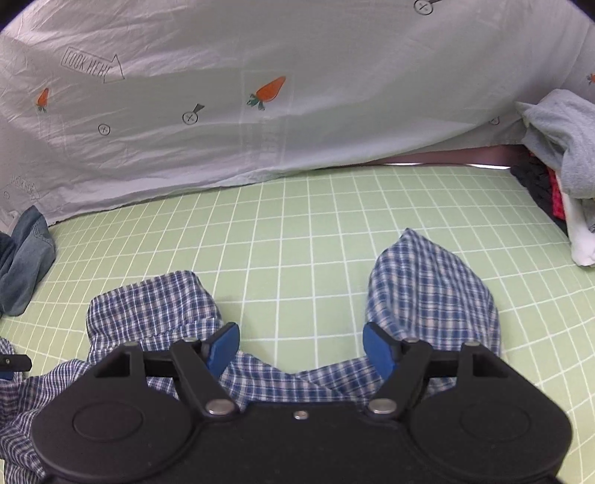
Check whether the distance from the camera to the spot at pixel (415, 36) exceeds 60 cm.
=> no
Check whether the distance from the camera to the spot at pixel (343, 156) exceeds 30 cm.
=> yes
Check whether the distance from the camera to the spot at pixel (108, 105) exceeds 27 cm.
=> yes
Check whether the distance from the camera to the spot at pixel (248, 193) exceeds 79 cm.
=> no
Check whether the distance from the camera to the spot at pixel (396, 228) exceeds 64 cm.
=> no
Check whether the distance from the camera to the spot at pixel (388, 30) exceeds 20 cm.
=> yes
